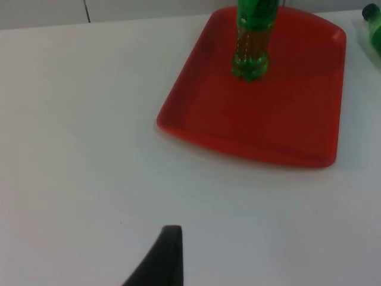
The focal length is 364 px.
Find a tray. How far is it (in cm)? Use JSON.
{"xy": [286, 119], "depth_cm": 55.2}
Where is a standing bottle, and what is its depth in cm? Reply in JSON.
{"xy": [253, 42], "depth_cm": 55.3}
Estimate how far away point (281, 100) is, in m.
0.577
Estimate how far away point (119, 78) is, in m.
0.617
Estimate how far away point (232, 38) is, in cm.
68.7
